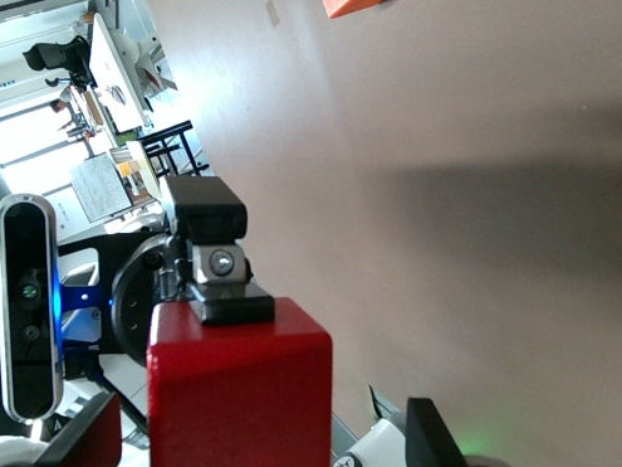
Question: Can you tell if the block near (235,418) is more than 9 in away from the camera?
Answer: No.

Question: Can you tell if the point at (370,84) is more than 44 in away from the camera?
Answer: No.

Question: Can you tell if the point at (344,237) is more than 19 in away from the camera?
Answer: Yes.

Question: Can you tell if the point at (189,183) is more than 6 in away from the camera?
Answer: Yes.

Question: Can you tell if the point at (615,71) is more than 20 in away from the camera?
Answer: No.

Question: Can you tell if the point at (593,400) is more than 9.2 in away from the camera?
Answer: Yes.

